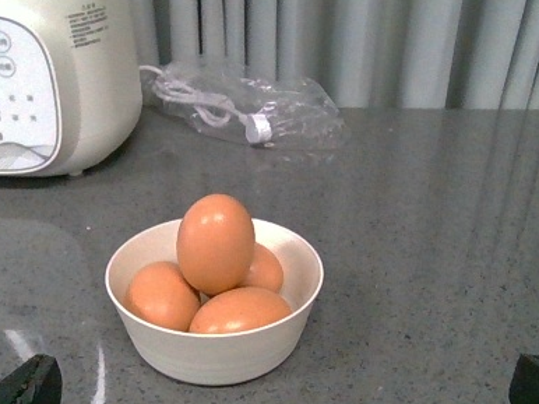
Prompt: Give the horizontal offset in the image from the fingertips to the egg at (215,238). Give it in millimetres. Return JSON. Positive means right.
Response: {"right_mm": -16}

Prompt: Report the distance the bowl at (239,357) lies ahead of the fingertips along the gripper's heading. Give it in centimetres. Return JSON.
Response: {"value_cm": 13.6}

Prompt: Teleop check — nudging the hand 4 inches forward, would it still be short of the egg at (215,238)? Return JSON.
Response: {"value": true}

